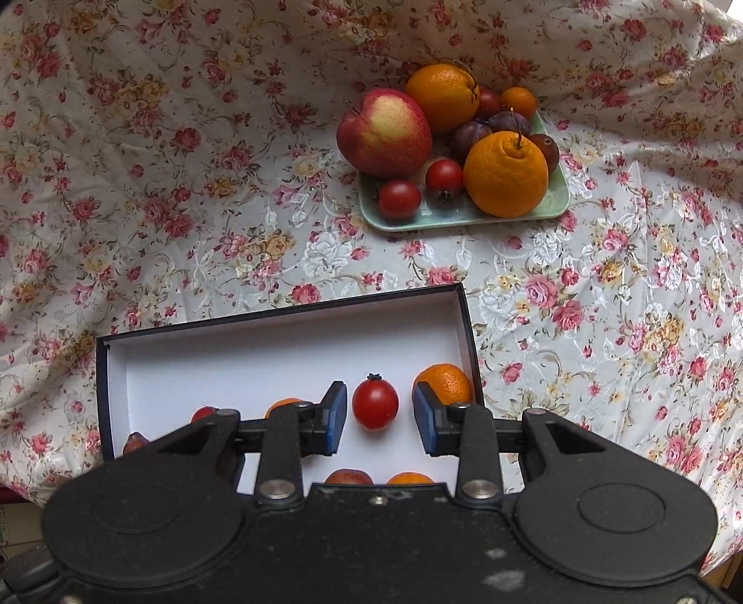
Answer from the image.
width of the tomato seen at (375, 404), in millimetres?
Around 32 millimetres across.
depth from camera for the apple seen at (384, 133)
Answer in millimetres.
Roughly 225 millimetres from the viewpoint.
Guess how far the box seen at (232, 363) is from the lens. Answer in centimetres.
Roughly 25.6 centimetres from the viewpoint.
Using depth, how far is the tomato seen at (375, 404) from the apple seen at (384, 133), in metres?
approx 0.185 metres
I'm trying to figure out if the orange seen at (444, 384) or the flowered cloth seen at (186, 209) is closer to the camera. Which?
The orange is nearer.
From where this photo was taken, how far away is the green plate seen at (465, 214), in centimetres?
Roughly 27.1 centimetres from the viewpoint.
